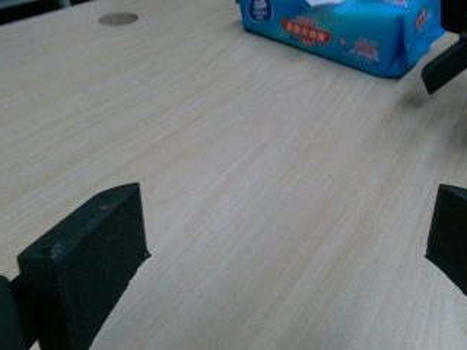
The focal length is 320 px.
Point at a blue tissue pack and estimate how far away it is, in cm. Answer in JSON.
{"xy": [375, 35], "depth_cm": 30.0}
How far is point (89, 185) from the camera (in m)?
0.208
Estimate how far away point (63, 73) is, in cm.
30.5
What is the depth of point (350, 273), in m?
0.171
